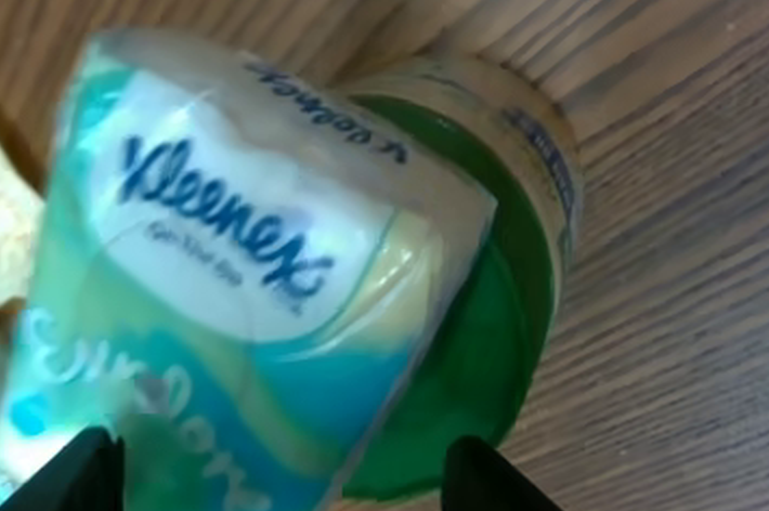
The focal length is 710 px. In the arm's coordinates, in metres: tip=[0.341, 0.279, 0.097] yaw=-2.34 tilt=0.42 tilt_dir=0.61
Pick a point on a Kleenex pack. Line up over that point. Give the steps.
Kleenex pack: pixel (232, 293)
Going straight down, the gripper lands at: (299, 469)
Gap right in the image ≈ -0.005 m
Gap up in the image ≈ 0.028 m
Image right, in the arm's axes = (cos(yaw), sin(yaw)) = (cos(-2.34), sin(-2.34)) = (-0.696, -0.718)
Image up, in the arm's axes = (-sin(yaw), cos(yaw)) = (0.718, -0.696)
Move = gap right · image right + gap up · image up = -0.005 · (-0.696, -0.718) + 0.028 · (0.718, -0.696) = (0.024, -0.016) m
Target = tip + move = (0.341, 0.279) + (0.024, -0.016) = (0.365, 0.263) m
Length of the move = √(0.024² + (-0.016)²) = 0.029 m
Lined up already (within 0.02 m)? 0.029 ≥ 0.02, so no
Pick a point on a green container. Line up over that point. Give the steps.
Green container: pixel (484, 345)
Going straight down, the gripper lands at: (299, 469)
Gap right in the image ≈ 0.020 m
Gap up in the image ≈ 0.012 m
Image right, in the arm's axes = (cos(yaw), sin(yaw)) = (cos(-2.34), sin(-2.34)) = (-0.696, -0.718)
Image up, in the arm's axes = (-sin(yaw), cos(yaw)) = (0.718, -0.696)
Move = gap right · image right + gap up · image up = 0.020 · (-0.696, -0.718) + 0.012 · (0.718, -0.696) = (-0.005, -0.023) m
Target = tip + move = (0.341, 0.279) + (-0.005, -0.023) = (0.336, 0.256) m
Length of the move = √((-0.005)² + (-0.023)²) = 0.024 m
Lined up already (within 0.02 m)? 0.024 ≥ 0.02, so no
